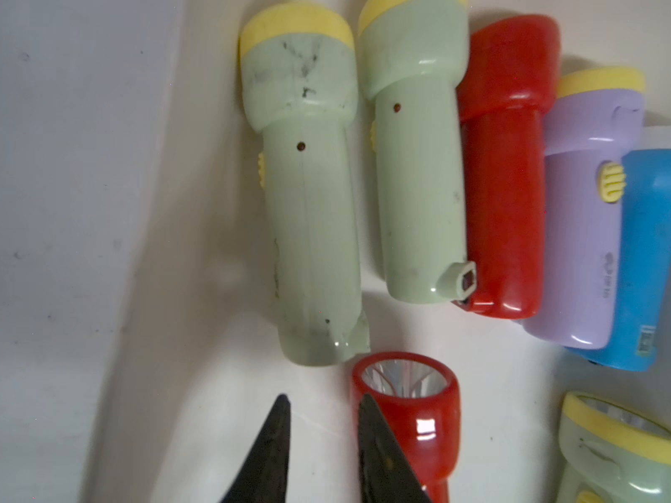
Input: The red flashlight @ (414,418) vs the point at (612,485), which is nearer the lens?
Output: The red flashlight @ (414,418).
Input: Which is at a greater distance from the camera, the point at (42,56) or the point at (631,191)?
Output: The point at (631,191).
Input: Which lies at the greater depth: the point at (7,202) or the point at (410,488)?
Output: The point at (7,202).
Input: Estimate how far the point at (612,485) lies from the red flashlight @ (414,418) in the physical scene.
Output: About 4.6 inches.
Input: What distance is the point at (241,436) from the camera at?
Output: About 5.1 inches.
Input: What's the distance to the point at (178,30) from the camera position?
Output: About 4.9 inches.
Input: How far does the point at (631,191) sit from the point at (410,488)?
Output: About 7.1 inches.
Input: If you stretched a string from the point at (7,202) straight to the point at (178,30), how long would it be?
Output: About 3.9 inches.
